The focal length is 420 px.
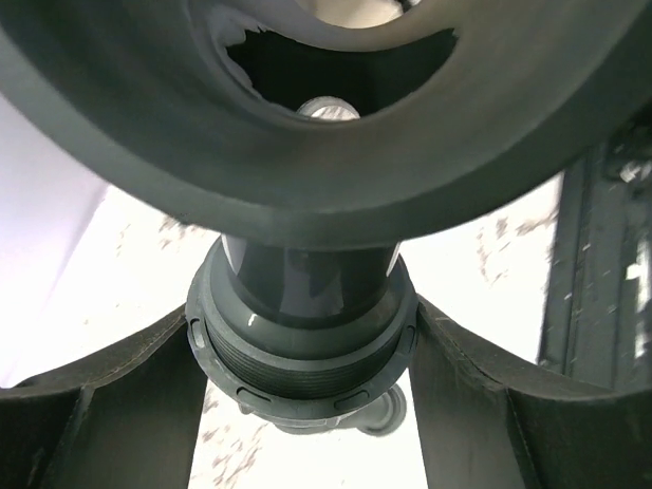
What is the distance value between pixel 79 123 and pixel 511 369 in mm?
83

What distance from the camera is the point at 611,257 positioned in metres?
0.49

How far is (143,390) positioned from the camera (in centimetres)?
8.8

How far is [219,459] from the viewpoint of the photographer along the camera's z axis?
0.51 m

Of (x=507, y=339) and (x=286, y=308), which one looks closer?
(x=286, y=308)

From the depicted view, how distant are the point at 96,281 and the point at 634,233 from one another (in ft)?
2.50

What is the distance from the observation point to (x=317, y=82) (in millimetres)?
75

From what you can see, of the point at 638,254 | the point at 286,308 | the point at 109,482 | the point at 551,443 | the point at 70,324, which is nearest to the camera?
the point at 551,443

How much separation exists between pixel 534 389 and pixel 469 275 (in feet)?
1.56

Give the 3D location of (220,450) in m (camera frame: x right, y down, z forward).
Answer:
(-0.134, 0.261, 0.517)

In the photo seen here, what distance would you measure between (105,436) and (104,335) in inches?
24.85

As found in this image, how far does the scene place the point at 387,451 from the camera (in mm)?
470

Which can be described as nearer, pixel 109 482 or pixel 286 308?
pixel 109 482

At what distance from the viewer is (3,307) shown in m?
0.61

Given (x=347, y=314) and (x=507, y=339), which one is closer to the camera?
(x=347, y=314)

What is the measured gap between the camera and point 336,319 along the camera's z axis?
0.325 ft

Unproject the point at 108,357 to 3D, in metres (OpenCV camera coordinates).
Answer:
(-0.047, 0.024, 0.089)

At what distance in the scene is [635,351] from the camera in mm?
445

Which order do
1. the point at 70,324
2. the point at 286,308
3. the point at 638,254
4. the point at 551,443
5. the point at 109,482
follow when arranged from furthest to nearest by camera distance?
1. the point at 70,324
2. the point at 638,254
3. the point at 286,308
4. the point at 109,482
5. the point at 551,443

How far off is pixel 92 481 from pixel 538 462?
0.239ft

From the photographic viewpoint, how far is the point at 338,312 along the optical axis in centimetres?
9.8

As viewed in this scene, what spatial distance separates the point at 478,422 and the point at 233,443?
1.679 feet

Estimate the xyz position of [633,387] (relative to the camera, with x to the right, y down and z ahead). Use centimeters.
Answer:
(32.9, 15.3, 43.3)
